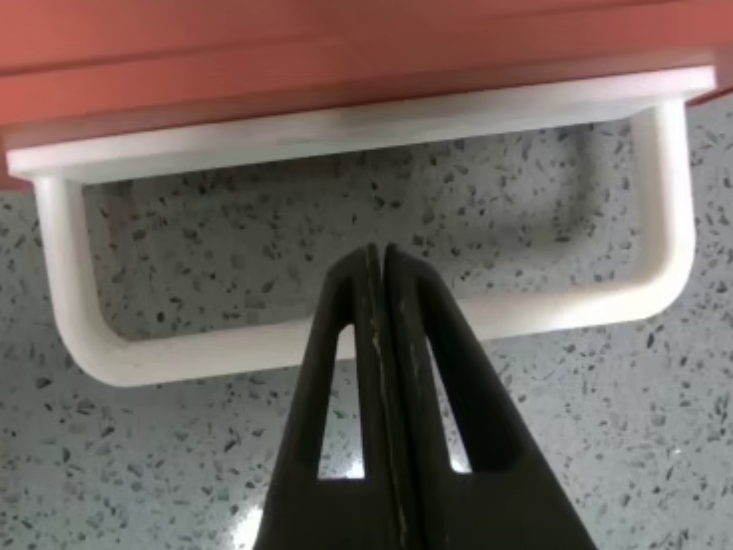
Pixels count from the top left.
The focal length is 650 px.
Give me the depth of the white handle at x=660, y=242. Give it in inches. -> About 6 inches.
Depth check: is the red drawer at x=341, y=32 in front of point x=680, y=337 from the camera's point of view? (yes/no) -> Yes.
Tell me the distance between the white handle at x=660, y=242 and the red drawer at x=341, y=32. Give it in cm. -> About 9 centimeters.
